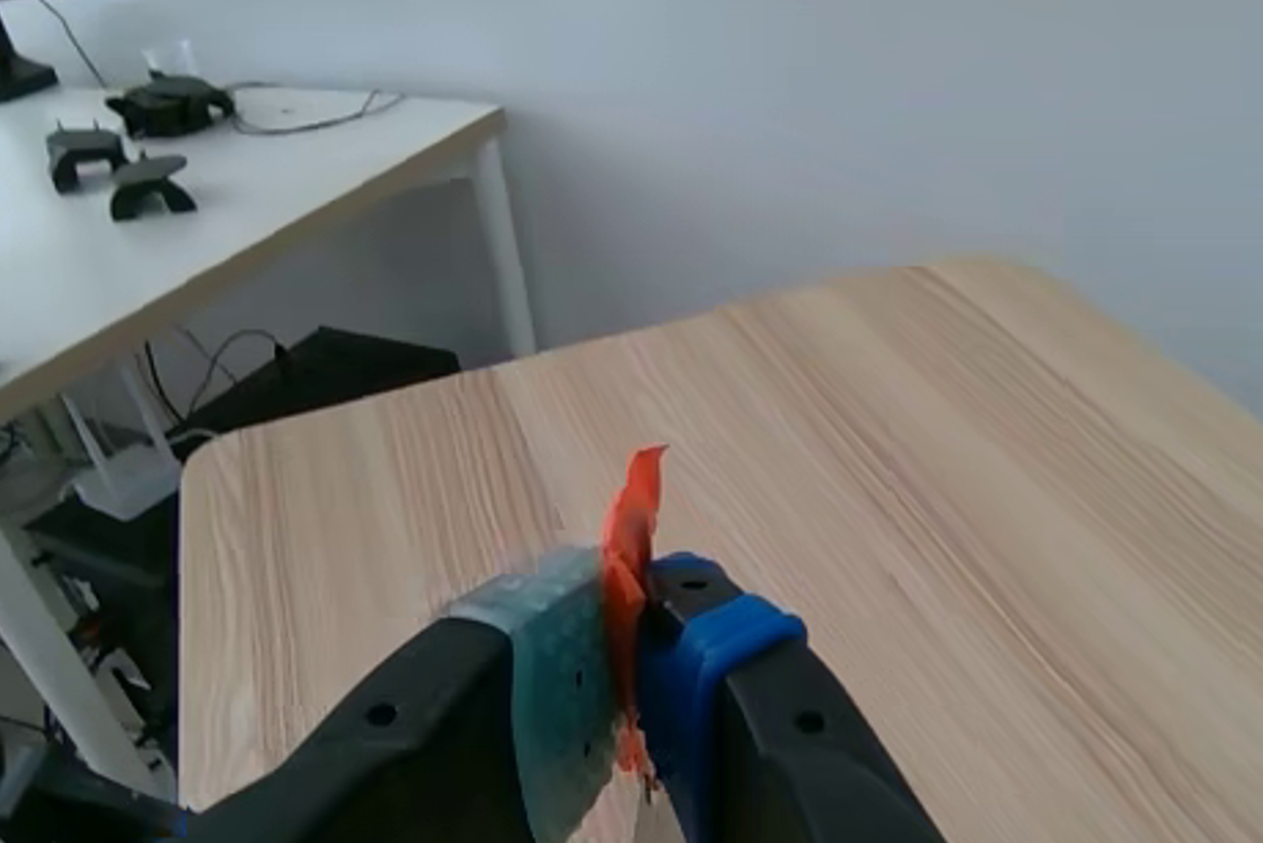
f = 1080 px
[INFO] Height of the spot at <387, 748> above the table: 0.302 m
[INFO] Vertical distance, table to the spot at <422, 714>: 0.300 m
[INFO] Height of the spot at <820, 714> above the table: 0.295 m
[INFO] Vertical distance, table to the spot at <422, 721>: 0.300 m
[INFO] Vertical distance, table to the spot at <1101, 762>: 0.000 m
